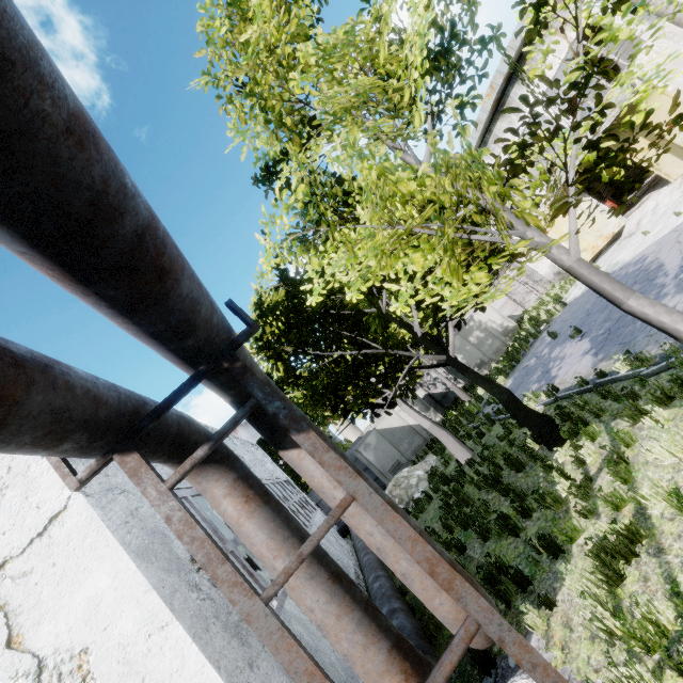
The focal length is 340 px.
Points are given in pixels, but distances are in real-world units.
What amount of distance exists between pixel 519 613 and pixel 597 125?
662cm

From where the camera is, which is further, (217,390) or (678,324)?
(678,324)

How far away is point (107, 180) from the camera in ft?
4.35

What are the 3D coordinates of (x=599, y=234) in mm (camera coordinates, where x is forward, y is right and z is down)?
(19469, 14693, -6114)

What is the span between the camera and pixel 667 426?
4.98m

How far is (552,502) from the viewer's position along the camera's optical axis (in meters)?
6.23

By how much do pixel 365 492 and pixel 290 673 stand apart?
1128 millimetres

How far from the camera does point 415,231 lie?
159 inches

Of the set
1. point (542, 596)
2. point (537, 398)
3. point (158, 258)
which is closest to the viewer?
point (158, 258)

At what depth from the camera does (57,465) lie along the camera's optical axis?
97.6 inches

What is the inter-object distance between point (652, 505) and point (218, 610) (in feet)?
18.4

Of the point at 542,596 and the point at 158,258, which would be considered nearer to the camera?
the point at 158,258

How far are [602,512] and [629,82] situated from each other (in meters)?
5.91

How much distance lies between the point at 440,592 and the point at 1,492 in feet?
15.4

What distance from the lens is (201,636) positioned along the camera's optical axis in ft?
10.7

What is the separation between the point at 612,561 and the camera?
4246mm

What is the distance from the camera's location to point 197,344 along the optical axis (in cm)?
249

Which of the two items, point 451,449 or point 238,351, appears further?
point 451,449

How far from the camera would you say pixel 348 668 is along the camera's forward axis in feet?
17.7

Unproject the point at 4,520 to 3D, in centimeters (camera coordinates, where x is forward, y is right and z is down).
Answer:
(342, -337, 179)

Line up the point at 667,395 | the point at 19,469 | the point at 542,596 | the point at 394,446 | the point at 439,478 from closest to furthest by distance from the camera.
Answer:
the point at 19,469 → the point at 542,596 → the point at 667,395 → the point at 439,478 → the point at 394,446

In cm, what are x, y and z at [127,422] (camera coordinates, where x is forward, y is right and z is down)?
(257, -161, 61)

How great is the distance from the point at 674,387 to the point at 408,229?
18.4 ft
